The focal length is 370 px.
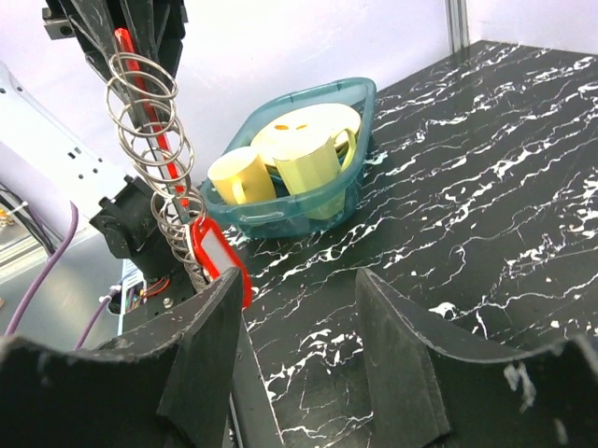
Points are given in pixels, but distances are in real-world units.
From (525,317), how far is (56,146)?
1.713ft

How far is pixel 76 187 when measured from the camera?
43.9 cm

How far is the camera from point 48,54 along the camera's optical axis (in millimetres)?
622

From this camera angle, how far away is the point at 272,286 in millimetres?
466

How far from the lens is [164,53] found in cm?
21.0

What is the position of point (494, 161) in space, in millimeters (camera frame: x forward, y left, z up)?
(496, -262, 90)

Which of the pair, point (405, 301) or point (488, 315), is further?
point (488, 315)

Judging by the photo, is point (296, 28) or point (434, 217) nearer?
point (434, 217)

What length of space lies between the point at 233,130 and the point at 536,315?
0.662 m

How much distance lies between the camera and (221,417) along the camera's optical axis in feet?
0.358

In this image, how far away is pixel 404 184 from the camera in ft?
1.729

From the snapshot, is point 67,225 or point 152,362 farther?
point 67,225

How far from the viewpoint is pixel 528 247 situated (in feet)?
1.239

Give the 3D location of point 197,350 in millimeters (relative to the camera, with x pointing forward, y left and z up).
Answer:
(84, 24, -28)

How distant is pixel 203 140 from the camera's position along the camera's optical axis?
2.577 ft

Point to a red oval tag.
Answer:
[222, 266]

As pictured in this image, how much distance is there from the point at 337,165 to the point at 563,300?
28.8 cm

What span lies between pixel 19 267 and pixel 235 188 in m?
0.594
